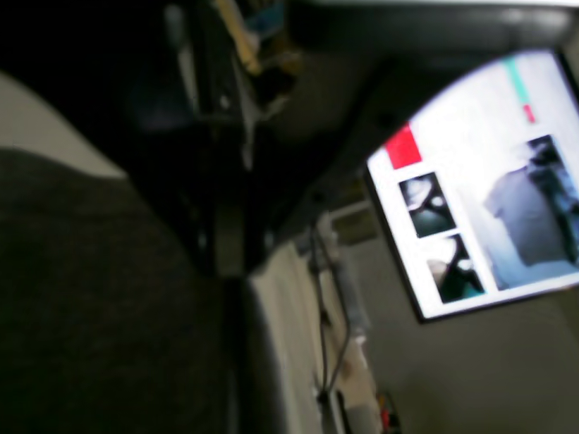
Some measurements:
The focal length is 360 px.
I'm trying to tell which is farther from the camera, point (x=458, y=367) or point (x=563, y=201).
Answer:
point (x=458, y=367)
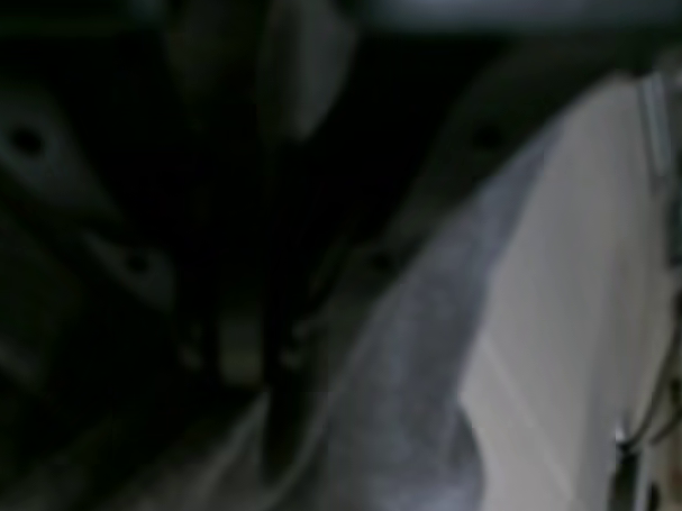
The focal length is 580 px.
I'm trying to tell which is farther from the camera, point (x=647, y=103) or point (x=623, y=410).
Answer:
point (x=647, y=103)
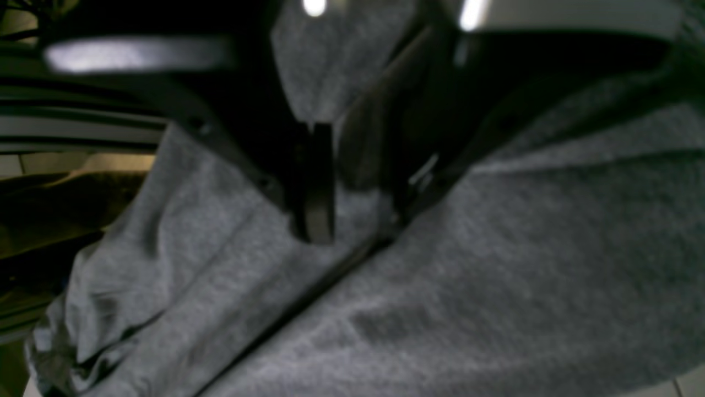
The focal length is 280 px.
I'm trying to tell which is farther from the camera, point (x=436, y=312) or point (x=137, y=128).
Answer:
point (x=137, y=128)
